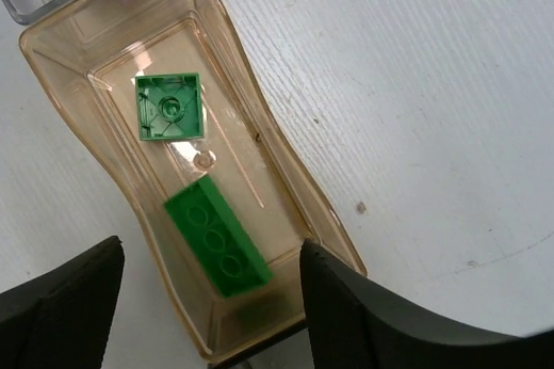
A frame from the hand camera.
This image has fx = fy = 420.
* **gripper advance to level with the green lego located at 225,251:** 0.039 m
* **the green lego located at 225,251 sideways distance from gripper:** Right: 0.005 m
